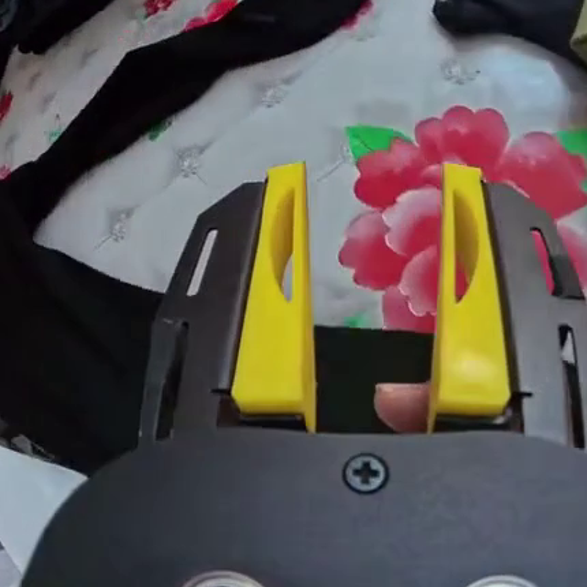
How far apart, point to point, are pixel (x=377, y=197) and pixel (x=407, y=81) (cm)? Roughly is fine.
approx 10 cm

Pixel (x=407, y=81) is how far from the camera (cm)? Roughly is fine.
Around 27 cm.

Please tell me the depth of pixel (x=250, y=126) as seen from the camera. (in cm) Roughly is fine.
33 cm from the camera.

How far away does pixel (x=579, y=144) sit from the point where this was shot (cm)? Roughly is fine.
It's about 21 cm away.

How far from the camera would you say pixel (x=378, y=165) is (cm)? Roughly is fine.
Depth: 28 cm.

